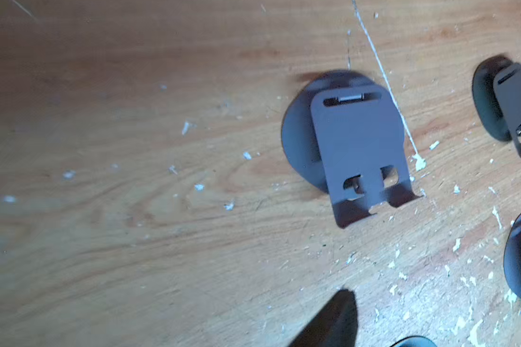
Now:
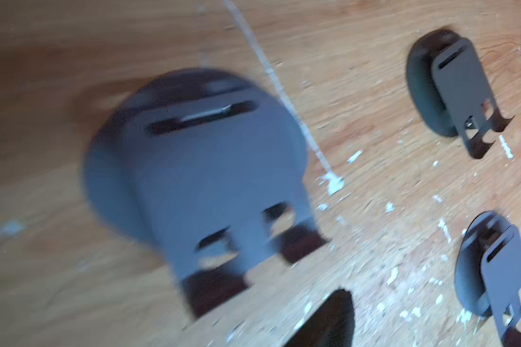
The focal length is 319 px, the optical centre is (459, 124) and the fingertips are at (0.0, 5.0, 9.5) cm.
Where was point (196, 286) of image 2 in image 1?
[341, 209]
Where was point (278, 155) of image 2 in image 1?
[388, 132]
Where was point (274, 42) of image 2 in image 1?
[388, 56]
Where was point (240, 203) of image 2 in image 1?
[367, 160]
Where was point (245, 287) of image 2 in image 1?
[370, 215]
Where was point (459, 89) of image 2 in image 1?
[513, 101]
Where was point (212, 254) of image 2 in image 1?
[348, 193]
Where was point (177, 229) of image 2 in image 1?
[335, 169]
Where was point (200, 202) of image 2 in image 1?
[347, 154]
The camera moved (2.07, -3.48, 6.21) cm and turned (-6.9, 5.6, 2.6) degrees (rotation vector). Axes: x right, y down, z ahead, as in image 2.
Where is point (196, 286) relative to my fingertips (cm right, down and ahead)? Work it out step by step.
Match in image 1: (341, 209)
Lens distortion: small
Without the rotation = (341, 209) rotated by (6.9, -5.6, -2.6) degrees = (311, 178)
Disparity in x = 311 - 196 = 115 px
Pixels from centre = 311 - 459 = -148 px
Depth = (focal length * move right - pixels from centre * move ahead) / disparity = (319 * 2.07 - (-148) * 6.21) / 115 = (660.33 - (-919.08)) / 115 = 1579.41 / 115 = 13.7 cm
Right of the camera: about -11.3 cm
Down from the camera: about 6.5 cm
From the fingertips = (right, down, depth) - fingertips = (-11.3, 6.5, 13.7) - (0.0, 5.0, 9.5) = (-11.3, 1.5, 4.2) cm
Between the fingers? no
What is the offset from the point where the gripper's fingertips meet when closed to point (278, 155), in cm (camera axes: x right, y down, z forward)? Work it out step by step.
Match in image 1: (388, 132)
Lens distortion: small
Without the rotation = (388, 132) rotated by (6.9, -5.6, -2.6) degrees = (354, 97)
Disparity in x = 354 - 278 = 76 px
Pixels from centre = 354 - 459 = -105 px
Depth = (focal length * move right - pixels from centre * move ahead) / disparity = (319 * 2.07 - (-105) * 6.21) / 76 = (660.33 - (-652.05)) / 76 = 1312.38 / 76 = 17.3 cm
Right of the camera = (x - centre x) * depth / focal length = (278 - 459) * 17.3 / 319 = -9.8 cm
Down from the camera = (y - centre y) * depth / focal length = (155 - 124) * 17.3 / 319 = 1.7 cm
From the fingertips = (right, down, depth) - fingertips = (-9.8, 1.7, 17.3) - (0.0, 5.0, 9.5) = (-9.8, -3.3, 7.8) cm
Between the fingers? no
